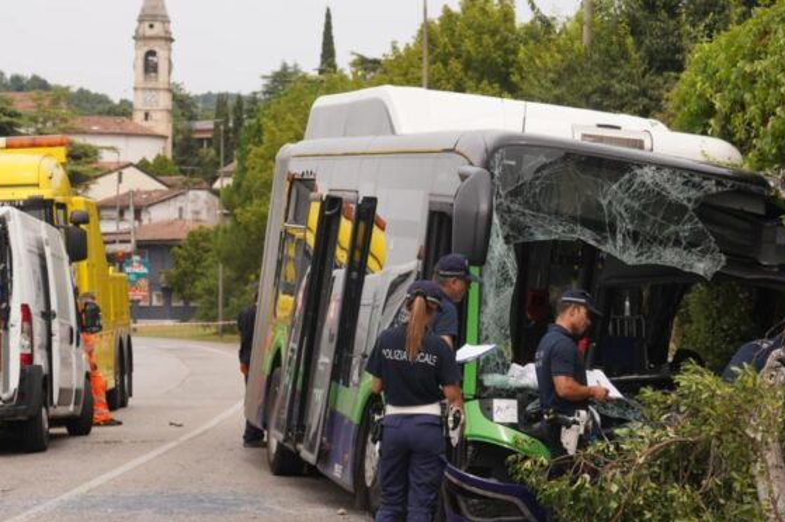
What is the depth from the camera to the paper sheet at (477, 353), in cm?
984.4
